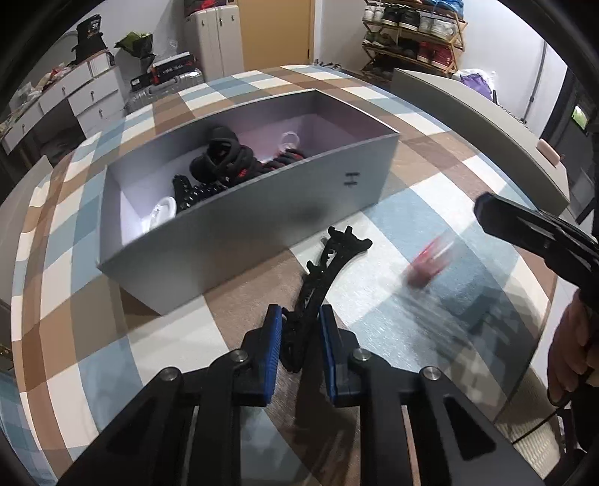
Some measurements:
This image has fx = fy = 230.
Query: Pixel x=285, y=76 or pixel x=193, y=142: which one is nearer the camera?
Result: pixel x=193, y=142
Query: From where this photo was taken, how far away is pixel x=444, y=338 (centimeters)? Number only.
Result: 12.0
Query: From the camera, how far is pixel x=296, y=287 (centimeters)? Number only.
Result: 13.8
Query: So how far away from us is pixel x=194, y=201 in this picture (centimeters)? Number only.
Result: 13.7
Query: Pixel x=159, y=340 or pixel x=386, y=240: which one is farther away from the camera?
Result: pixel x=386, y=240
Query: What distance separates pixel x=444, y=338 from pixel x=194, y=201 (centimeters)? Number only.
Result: 18.6
